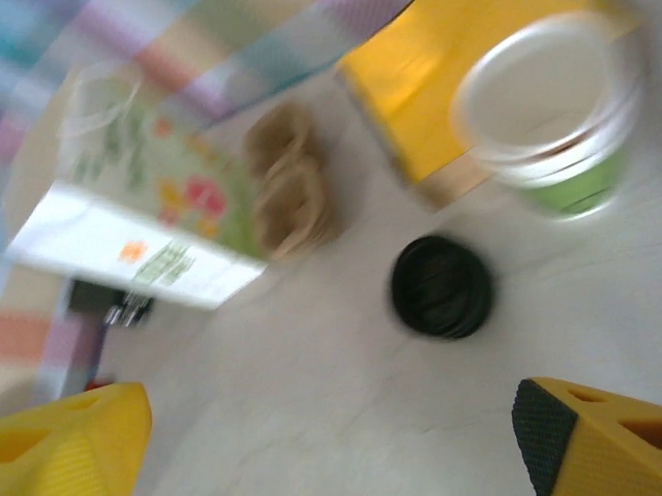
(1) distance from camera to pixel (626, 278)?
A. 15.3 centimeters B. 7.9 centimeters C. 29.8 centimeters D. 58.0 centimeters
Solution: C
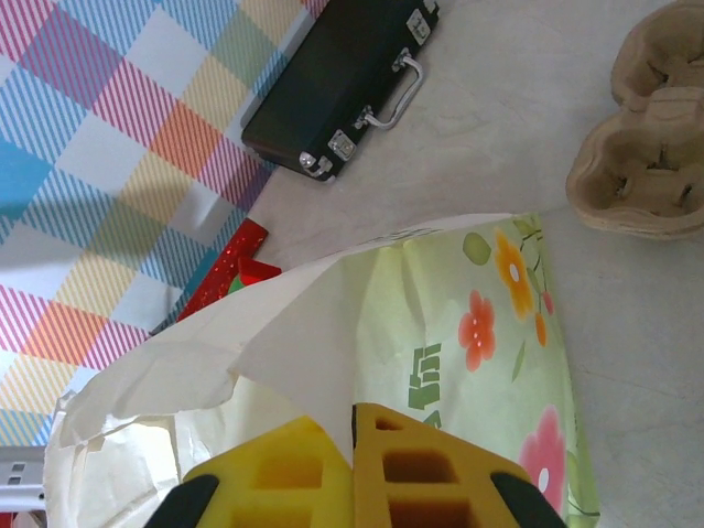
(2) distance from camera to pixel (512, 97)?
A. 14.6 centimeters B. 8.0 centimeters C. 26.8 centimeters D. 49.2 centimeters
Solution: D
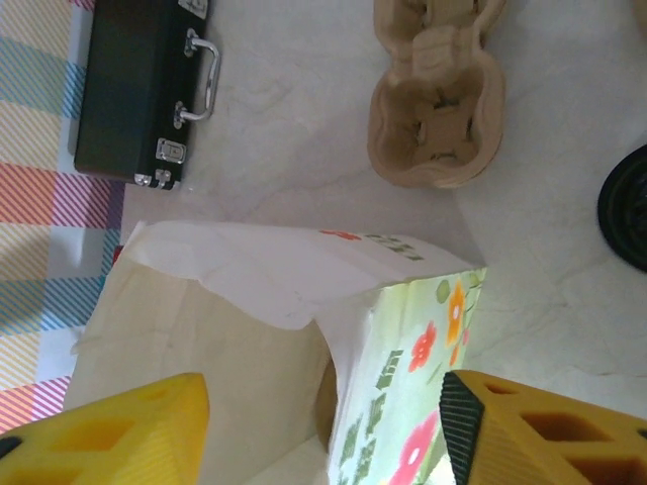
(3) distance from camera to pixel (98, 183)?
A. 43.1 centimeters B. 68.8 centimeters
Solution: B
